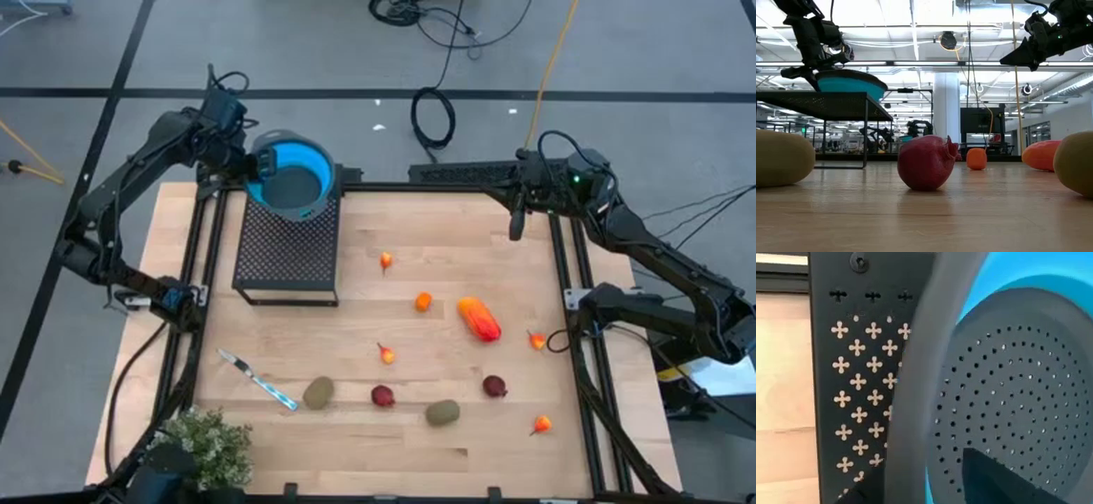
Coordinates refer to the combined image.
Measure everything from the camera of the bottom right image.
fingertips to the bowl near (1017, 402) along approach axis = 6 cm
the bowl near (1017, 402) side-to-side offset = 5 cm right
